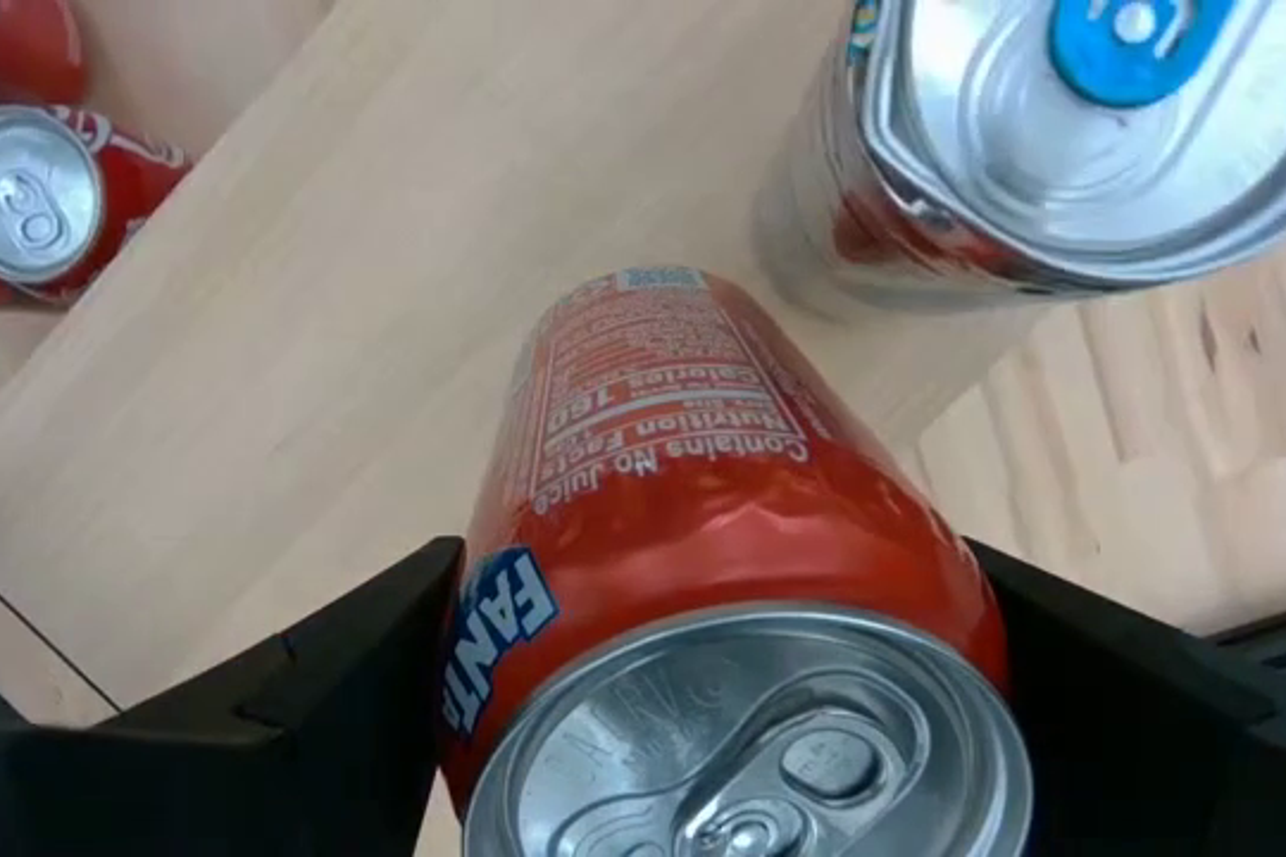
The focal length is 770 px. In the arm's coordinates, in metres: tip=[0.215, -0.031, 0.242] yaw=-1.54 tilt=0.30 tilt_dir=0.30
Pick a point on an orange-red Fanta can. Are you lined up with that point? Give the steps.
Orange-red Fanta can: pixel (694, 498)
Where the gripper would land: (713, 564)
Offset right in the image ~ -0.002 m
Offset up in the image ~ 0.015 m
Image right, in the arm's axes = (cos(yaw), sin(yaw)) = (cos(-1.54), sin(-1.54)) = (0.031, -1.000)
Image up, in the arm's axes = (-sin(yaw), cos(yaw)) = (1.000, 0.031)
Move = offset right * image right + offset up * image up = -0.002 * (0.031, -1.000) + 0.015 * (1.000, 0.031) = (0.015, 0.002) m
Target = tip + move = (0.215, -0.031) + (0.015, 0.002) = (0.230, -0.029) m
Length of the move = sqrt(0.015**2 + 0.002**2) = 0.015 m
Lined up (within 0.02 m)? 0.015 < 0.02, so yes
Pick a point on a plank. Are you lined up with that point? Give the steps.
Plank: pixel (360, 263)
Where the gripper would land: (713, 564)
Offset right in the image ~ -0.097 m
Offset up in the image ~ 0.059 m
Image right, in the arm's axes = (cos(yaw), sin(yaw)) = (cos(-1.54), sin(-1.54)) = (0.031, -1.000)
Image up, in the arm's axes = (-sin(yaw), cos(yaw)) = (1.000, 0.031)
Move = offset right * image right + offset up * image up = -0.097 * (0.031, -1.000) + 0.059 * (1.000, 0.031) = (0.056, 0.099) m
Target = tip + move = (0.215, -0.031) + (0.056, 0.099) = (0.271, 0.068) m
Length of the move = sqrt(0.056**2 + 0.099**2) = 0.114 m
Lined up (within 0.02 m)? 0.114 >= 0.02, so no
